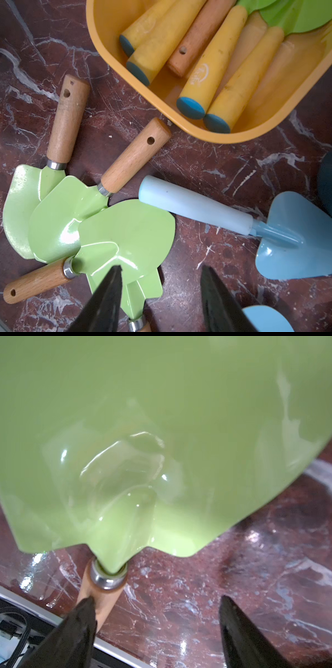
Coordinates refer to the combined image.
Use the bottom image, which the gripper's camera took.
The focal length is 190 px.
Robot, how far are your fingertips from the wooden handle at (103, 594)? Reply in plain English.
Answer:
It's 1.1 inches.
